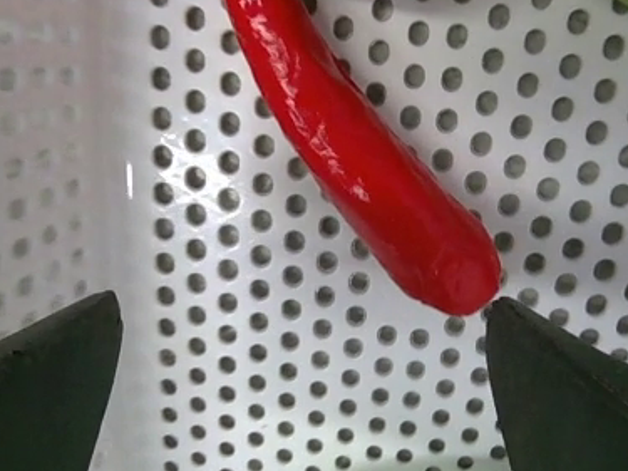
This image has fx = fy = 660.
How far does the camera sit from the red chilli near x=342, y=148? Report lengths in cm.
~16.8 cm

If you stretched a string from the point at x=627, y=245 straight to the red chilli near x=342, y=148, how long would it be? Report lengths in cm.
~9.6 cm

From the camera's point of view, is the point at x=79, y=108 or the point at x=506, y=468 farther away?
the point at x=506, y=468

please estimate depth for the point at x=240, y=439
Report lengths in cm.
~23.9 cm

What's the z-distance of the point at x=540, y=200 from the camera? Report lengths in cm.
~19.6 cm

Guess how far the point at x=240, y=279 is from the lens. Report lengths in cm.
~21.7 cm

